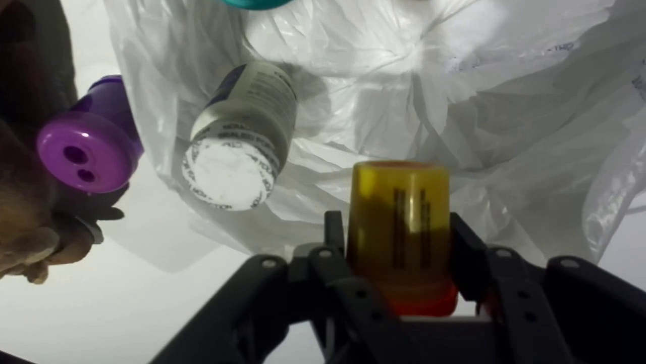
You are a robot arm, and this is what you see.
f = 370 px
Between pixel (481,21) and pixel (435,202), which is nearer the lens?
Answer: pixel (435,202)
bottle visible?
Answer: yep
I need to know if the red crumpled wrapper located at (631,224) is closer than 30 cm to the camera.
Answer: not in the image
